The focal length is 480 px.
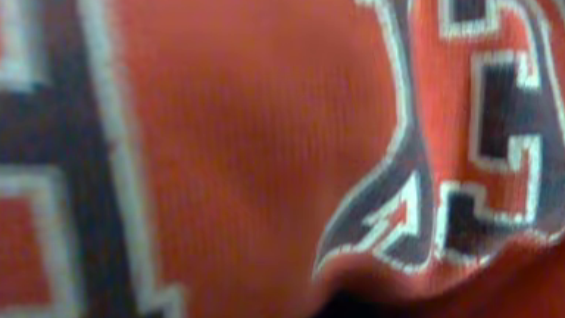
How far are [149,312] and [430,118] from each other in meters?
0.049

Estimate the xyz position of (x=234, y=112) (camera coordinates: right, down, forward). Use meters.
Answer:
(-0.006, -0.006, 0.064)

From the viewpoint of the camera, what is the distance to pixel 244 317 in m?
0.070

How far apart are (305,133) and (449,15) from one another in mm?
33

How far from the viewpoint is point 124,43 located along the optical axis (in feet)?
0.209

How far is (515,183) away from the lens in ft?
0.241

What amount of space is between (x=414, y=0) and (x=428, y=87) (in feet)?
0.046

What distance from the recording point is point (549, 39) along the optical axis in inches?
3.07

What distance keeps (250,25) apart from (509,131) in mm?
44

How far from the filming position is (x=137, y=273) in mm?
64

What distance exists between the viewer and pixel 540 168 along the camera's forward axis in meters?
0.073

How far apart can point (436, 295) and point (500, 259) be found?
1.3 centimetres

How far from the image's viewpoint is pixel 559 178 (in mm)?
74

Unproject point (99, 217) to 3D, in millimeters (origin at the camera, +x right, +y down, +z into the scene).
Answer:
(-22, 7, 62)

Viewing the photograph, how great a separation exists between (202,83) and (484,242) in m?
0.052

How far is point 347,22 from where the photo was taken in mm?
68

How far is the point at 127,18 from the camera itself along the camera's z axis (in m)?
0.065

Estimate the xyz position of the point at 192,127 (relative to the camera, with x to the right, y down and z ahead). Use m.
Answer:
(-0.011, -0.004, 0.064)
